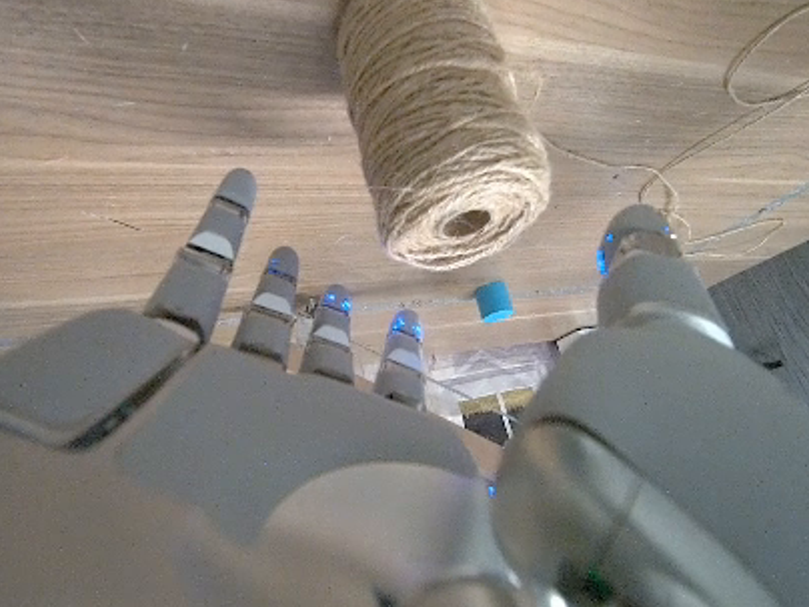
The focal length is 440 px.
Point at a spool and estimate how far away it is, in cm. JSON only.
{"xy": [443, 105], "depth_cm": 15.8}
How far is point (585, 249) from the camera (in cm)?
51.3
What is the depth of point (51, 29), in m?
0.183
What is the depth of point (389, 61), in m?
0.172
